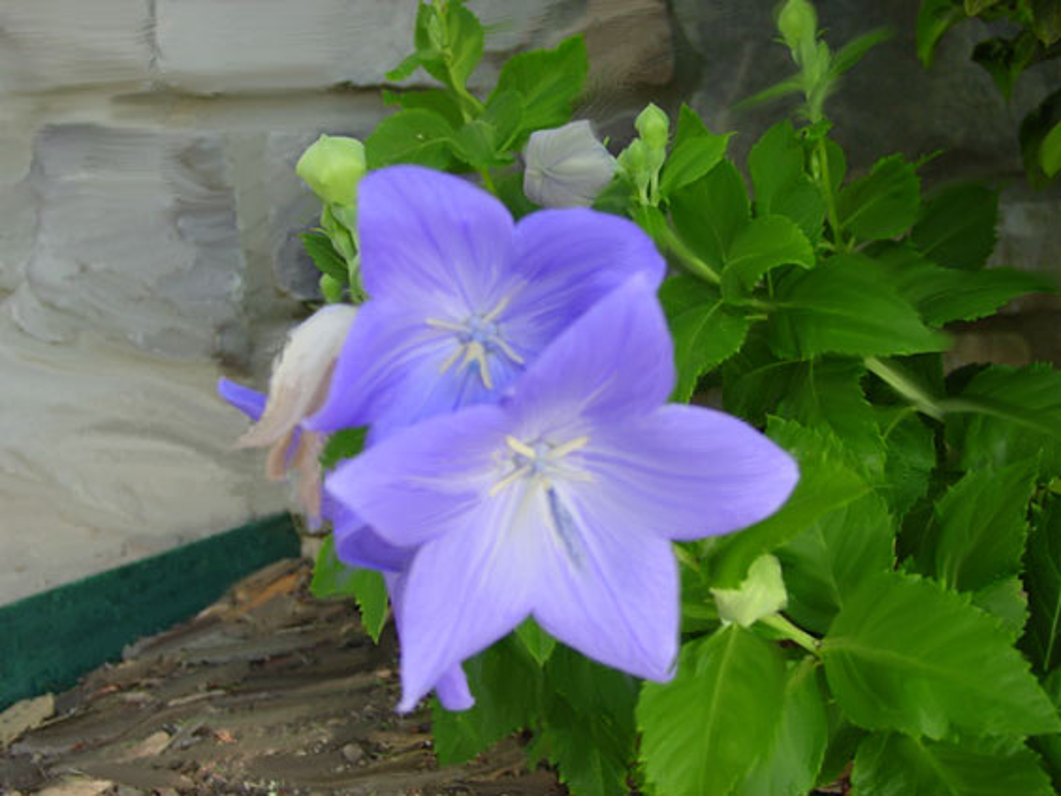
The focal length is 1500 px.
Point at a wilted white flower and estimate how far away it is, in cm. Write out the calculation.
Pixel: (300, 401)
Opposite edges: (283, 477), (324, 307)
Apparent size = √((324 - 283)² + (477 - 307)²) = 175 px
Actual size ≈ 2.5 cm
Distance = focal length · actual size / apparent size = 1500 · 2.5 / 175 = 21.4 cm
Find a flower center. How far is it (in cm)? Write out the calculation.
Pixel: (540, 461)
Opposite edges: (490, 488), (587, 443)
Apparent size = √((587 - 490)² + (488 - 443)²) = 107 px
Actual size ≈ 1.5 cm
Distance = focal length · actual size / apparent size = 1500 · 1.5 / 107 = 21.0 cm
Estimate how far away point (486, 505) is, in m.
0.21
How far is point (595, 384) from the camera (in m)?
0.20
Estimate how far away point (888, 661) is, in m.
0.27
